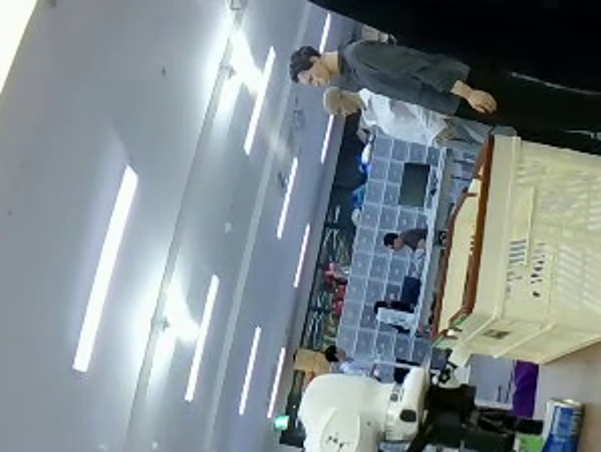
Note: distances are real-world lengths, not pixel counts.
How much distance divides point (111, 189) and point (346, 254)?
2.71m

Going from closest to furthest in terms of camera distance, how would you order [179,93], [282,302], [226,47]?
[179,93], [226,47], [282,302]

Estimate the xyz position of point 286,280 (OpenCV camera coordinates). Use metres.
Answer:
(-0.110, 0.410, 5.547)

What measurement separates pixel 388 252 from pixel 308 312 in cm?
75.5

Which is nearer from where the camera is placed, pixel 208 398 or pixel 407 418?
pixel 407 418

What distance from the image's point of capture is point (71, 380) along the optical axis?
302.4 cm

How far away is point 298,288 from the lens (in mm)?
5526

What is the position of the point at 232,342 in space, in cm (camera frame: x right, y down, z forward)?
(-49.4, 82.3, 514.9)

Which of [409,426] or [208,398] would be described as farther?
[208,398]

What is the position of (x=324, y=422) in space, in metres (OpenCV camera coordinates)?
(0.029, 0.264, 0.957)

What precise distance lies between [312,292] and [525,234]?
4.66 m

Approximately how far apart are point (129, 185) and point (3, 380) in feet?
3.77

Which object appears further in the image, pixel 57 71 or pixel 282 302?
pixel 282 302

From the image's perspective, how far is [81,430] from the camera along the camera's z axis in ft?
10.41

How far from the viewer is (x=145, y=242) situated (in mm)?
3615

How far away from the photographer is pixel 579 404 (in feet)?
3.02

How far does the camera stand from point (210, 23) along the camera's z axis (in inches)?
153.28

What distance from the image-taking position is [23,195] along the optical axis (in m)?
2.47

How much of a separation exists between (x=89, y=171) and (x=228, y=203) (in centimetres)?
182.2

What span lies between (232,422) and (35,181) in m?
3.25

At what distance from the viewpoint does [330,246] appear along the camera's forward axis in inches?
219.83

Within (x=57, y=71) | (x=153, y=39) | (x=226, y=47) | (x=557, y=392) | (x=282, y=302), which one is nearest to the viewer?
(x=557, y=392)

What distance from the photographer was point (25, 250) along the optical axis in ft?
8.30
